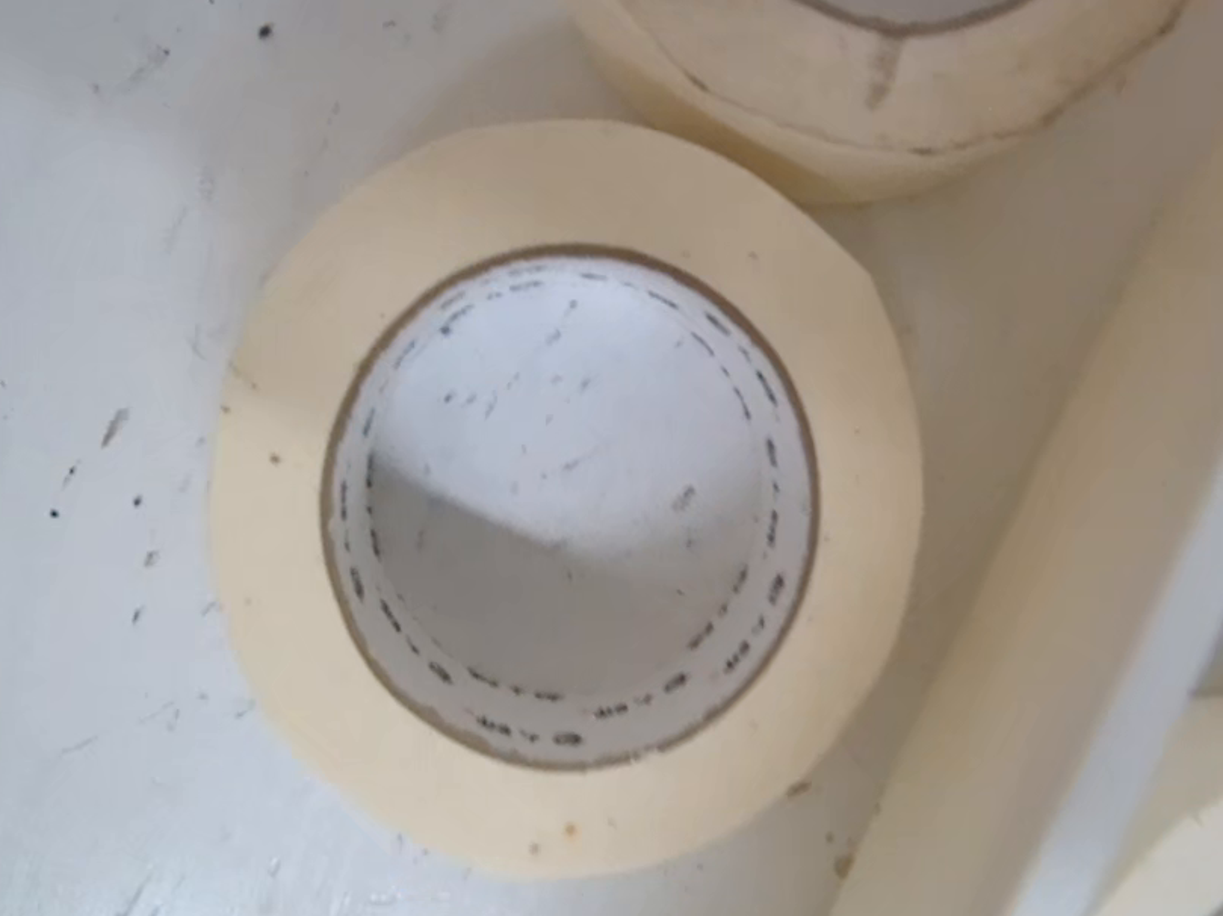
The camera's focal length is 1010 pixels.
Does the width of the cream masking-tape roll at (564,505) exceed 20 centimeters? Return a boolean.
False
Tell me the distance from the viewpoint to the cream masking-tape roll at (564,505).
20.0 centimeters
